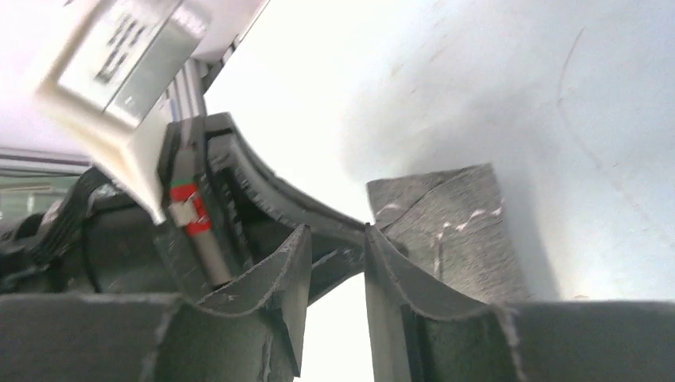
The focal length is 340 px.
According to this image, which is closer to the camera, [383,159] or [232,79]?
[383,159]

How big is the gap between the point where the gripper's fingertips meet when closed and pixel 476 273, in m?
0.093

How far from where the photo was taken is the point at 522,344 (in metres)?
0.031

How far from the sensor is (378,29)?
0.251 metres

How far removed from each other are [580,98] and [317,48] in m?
0.204

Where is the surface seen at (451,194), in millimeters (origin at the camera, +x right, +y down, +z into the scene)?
(66, 2, 203)

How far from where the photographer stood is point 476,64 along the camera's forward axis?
20.1cm

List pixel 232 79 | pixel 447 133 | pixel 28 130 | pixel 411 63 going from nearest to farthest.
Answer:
pixel 447 133
pixel 411 63
pixel 232 79
pixel 28 130

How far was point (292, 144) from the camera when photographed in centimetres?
31.0

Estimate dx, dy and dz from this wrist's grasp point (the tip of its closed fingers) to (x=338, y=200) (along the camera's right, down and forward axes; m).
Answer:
(0.000, -0.010, 0.119)

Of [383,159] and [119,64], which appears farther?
[383,159]

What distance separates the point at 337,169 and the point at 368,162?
3.1cm

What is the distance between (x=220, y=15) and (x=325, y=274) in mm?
385

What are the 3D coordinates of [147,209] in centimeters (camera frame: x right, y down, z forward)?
(-7.9, 0.8, 14.1)

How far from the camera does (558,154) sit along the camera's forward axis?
17.0 cm

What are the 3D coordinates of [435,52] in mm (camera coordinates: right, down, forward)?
(61, -89, 219)

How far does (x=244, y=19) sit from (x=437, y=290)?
0.418 m

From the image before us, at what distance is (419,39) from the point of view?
8.94 inches

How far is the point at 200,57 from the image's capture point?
19.03 inches

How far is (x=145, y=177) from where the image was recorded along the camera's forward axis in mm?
112

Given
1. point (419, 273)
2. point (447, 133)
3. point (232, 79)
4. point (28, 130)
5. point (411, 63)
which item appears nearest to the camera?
point (419, 273)

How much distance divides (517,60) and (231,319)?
7.90 inches

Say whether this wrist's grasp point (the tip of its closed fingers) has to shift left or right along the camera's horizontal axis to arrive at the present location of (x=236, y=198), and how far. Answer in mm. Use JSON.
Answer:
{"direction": "left", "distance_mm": 41}

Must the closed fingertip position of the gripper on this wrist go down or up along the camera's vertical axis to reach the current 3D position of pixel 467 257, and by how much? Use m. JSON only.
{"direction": "down", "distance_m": 0.021}

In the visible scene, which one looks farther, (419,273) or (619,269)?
(619,269)

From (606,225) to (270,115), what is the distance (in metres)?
0.279

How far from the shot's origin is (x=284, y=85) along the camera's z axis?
0.324 meters
